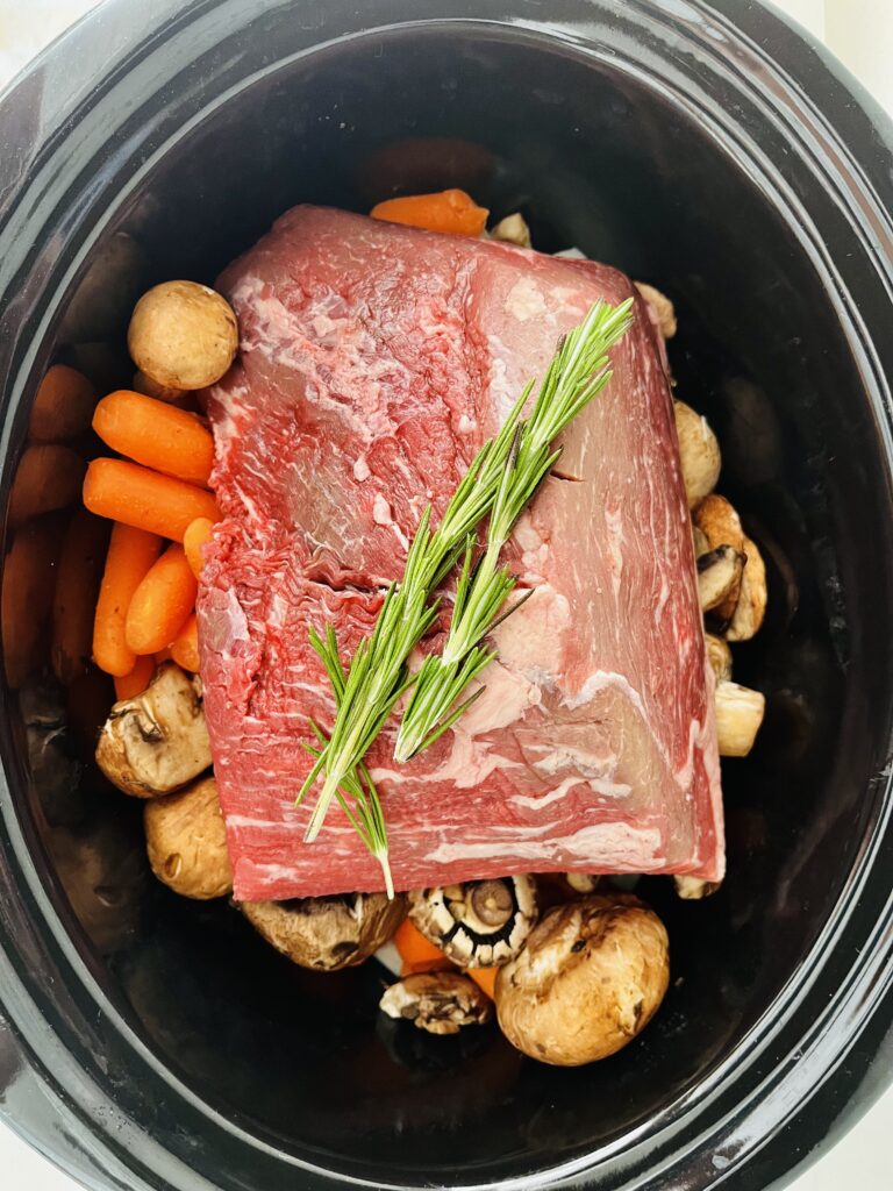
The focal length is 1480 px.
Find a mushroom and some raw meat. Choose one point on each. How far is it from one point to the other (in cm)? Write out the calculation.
Mushroom: pixel (585, 981), depth ≈ 41.2 cm
Raw meat: pixel (347, 522), depth ≈ 39.9 cm
Offset across the image ≈ 14.3 cm
Depth offset = 41.2 − 39.9 = 1.3 cm
Distance = √(offset across the image² + depth offset²) = √(14.3² + 1.3²) = 14.4 cm
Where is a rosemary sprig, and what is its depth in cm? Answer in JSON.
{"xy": [431, 565], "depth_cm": 37.5}
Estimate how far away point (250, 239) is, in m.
0.43
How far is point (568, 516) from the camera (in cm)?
38.7
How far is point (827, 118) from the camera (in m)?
0.39
